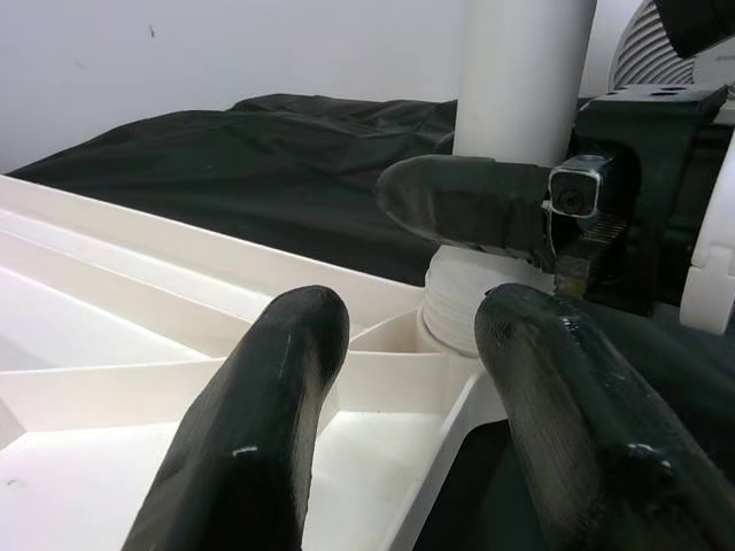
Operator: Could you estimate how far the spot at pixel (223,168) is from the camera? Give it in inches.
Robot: 16.7
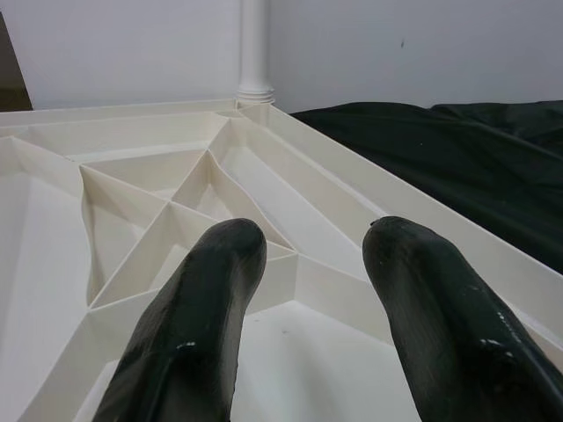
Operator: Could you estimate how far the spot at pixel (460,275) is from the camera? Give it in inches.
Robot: 2.6
